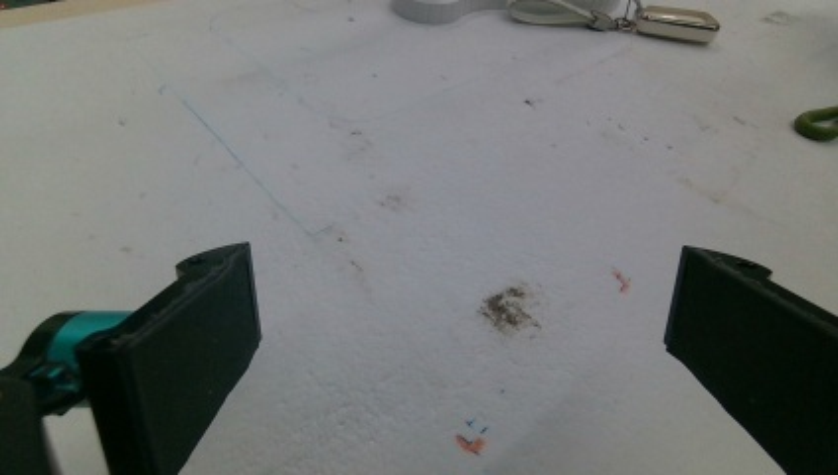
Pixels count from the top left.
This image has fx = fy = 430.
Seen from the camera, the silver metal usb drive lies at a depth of 353 mm.
